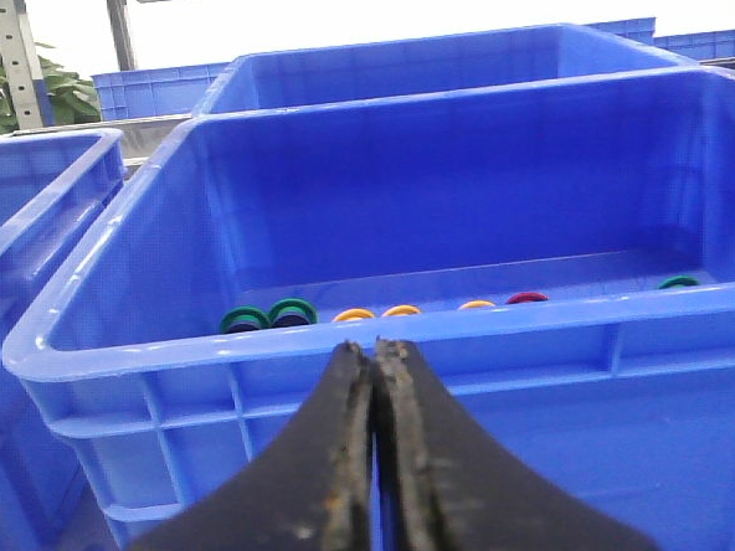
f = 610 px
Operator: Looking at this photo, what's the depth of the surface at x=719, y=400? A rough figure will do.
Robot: about 24 cm
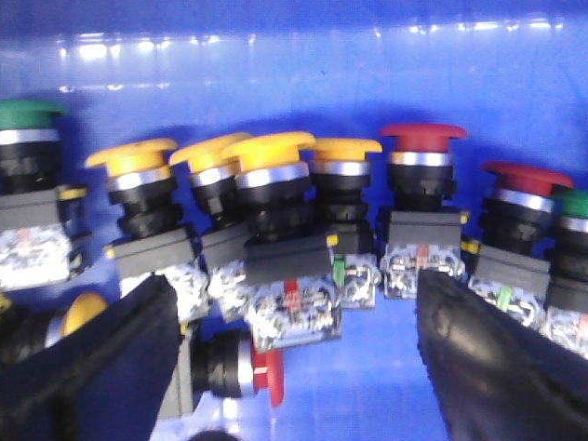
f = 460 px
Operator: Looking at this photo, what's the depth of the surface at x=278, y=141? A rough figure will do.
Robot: about 16 cm
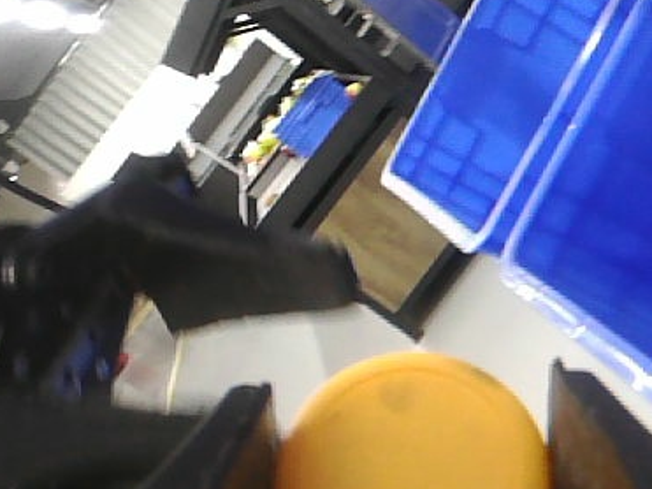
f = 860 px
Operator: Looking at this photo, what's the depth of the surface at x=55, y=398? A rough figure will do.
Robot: about 20 cm
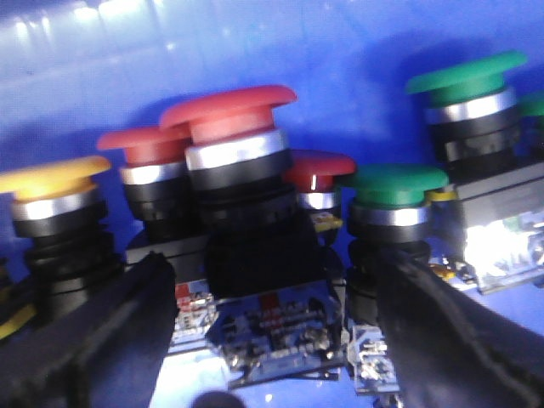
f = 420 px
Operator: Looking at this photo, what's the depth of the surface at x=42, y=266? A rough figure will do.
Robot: about 13 cm
